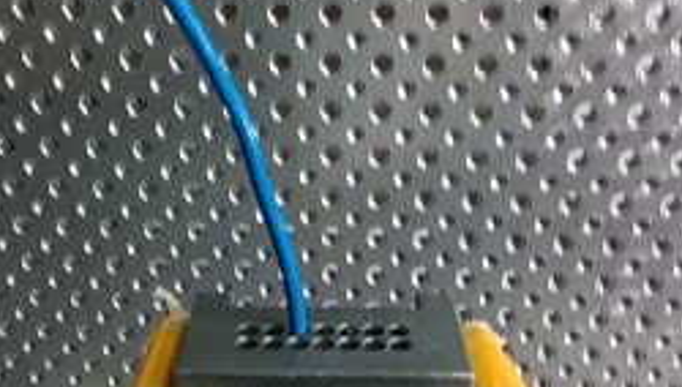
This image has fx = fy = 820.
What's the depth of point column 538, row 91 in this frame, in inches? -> 12.8 inches
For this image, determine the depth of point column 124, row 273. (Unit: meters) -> 0.378 meters
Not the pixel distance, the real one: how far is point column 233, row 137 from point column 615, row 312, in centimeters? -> 18.7 centimeters
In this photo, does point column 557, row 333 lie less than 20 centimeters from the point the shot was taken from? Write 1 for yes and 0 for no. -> 0
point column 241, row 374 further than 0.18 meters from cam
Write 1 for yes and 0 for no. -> 0
